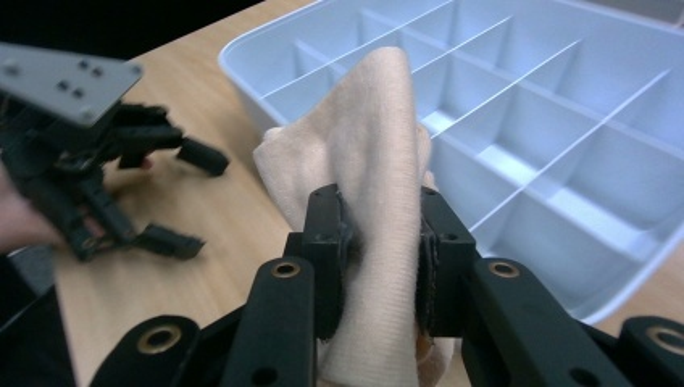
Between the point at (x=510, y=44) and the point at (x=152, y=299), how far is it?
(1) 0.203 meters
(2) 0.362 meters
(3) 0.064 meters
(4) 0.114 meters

2

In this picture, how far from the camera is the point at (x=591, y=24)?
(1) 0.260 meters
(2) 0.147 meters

1

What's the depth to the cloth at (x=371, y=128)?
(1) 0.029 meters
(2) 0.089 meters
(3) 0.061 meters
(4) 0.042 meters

2

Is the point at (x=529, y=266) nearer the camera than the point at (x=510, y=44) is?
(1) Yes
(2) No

1

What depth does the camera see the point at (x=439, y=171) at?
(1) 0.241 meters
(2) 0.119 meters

1

